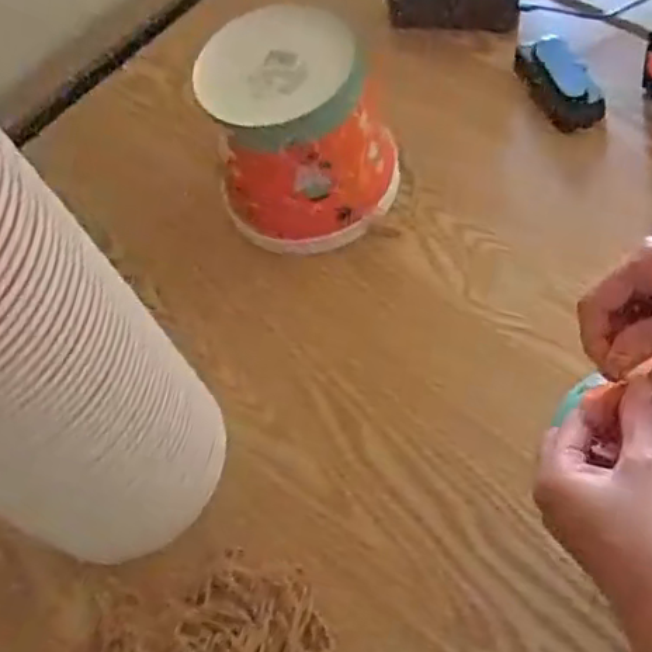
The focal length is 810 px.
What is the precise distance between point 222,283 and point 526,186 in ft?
0.95

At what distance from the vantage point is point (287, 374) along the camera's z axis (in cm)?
66.4

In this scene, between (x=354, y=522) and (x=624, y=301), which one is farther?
(x=354, y=522)

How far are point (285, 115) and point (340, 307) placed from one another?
0.17m

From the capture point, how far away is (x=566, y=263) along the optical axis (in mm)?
674

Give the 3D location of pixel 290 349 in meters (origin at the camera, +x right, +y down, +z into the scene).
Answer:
(-0.030, 0.019, 0.674)

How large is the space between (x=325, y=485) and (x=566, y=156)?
14.77 inches

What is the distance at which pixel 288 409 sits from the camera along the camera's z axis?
64.9cm

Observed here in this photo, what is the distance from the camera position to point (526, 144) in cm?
75.0

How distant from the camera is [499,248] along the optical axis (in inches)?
27.12

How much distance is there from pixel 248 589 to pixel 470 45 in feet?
1.83

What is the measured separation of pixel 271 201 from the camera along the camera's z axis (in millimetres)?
679

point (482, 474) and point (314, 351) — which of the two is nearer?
point (482, 474)

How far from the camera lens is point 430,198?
731 mm

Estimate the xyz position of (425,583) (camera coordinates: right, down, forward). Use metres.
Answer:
(0.068, 0.177, 0.564)

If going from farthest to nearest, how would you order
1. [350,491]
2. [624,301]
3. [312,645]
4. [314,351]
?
[314,351]
[350,491]
[312,645]
[624,301]

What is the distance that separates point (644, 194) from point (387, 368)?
281 mm

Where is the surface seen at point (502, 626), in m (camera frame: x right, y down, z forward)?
(0.117, 0.199, 0.543)

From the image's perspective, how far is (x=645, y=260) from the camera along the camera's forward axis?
410mm

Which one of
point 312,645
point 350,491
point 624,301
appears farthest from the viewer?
point 350,491

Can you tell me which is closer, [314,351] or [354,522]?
[354,522]

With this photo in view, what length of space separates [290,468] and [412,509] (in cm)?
9.9

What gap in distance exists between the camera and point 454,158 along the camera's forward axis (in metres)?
0.75
